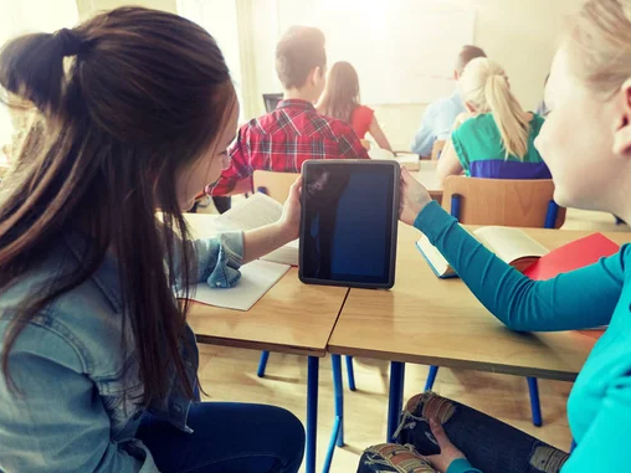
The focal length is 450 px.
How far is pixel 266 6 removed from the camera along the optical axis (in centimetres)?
501

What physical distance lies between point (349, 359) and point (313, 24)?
436 cm

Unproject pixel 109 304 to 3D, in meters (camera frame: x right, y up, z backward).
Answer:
(-0.27, -0.09, -0.59)

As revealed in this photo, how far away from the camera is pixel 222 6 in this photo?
4.72 metres

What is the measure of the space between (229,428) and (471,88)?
1.77 meters

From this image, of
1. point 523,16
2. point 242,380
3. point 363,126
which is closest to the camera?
point 242,380

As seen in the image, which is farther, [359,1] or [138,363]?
[359,1]

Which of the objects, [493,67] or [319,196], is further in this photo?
[493,67]

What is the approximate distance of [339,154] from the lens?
1.76 metres

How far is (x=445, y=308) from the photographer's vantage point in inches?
34.4

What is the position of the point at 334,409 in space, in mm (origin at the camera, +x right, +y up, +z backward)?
(70, -624, -1615)

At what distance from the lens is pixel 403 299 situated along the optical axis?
2.98 feet

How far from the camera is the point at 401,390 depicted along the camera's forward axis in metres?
1.05

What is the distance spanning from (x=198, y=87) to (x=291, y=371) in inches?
56.9

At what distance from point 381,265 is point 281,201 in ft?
2.34

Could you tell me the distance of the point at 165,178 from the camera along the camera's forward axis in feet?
1.95

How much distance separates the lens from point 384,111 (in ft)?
17.0

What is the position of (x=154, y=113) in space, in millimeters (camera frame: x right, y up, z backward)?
(-195, 149, -548)

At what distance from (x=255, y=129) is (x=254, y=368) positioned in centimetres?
98

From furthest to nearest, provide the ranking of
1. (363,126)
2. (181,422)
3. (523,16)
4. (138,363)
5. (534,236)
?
(523,16) > (363,126) > (534,236) > (181,422) > (138,363)

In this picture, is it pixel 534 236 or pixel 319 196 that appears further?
pixel 534 236

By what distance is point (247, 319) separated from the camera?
0.85 m

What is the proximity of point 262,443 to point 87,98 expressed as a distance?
2.29 ft
